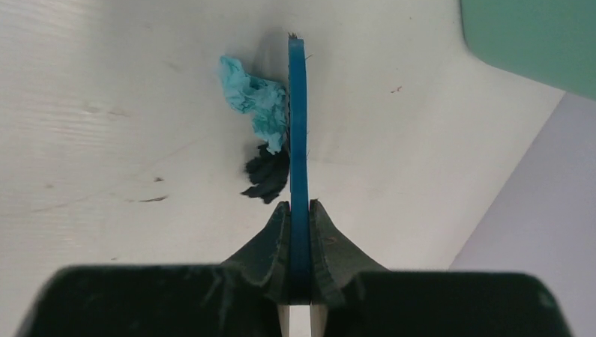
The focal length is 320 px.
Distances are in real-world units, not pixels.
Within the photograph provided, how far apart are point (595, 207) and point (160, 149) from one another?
49.1 cm

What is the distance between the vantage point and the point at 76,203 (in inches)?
8.21

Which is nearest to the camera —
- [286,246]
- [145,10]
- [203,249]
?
[286,246]

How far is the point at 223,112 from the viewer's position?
22.3cm

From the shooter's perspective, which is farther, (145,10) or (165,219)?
(165,219)

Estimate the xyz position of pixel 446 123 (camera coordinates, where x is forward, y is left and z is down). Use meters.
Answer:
(0.338, -0.157, -0.047)

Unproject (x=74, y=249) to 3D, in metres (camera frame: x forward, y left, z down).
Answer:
(0.223, 0.154, 0.055)

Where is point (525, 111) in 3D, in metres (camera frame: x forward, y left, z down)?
(0.395, -0.283, -0.070)

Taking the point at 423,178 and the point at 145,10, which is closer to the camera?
the point at 145,10

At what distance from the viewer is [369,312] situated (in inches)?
1.23

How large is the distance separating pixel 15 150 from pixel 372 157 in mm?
263

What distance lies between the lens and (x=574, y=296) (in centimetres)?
39.6

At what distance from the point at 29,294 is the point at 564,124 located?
58.6cm

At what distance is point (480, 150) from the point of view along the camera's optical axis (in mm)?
393

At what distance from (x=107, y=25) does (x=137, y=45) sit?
0.016 meters

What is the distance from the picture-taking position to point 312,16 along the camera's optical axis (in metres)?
0.219

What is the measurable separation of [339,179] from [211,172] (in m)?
0.122

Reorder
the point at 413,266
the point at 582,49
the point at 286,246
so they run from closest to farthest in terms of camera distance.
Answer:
the point at 286,246
the point at 582,49
the point at 413,266

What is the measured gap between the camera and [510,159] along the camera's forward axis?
1.435ft

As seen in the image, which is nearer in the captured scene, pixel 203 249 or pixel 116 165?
pixel 116 165

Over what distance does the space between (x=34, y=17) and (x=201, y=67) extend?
8.1 centimetres

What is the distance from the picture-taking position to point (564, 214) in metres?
0.410

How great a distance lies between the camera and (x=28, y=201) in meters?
0.195
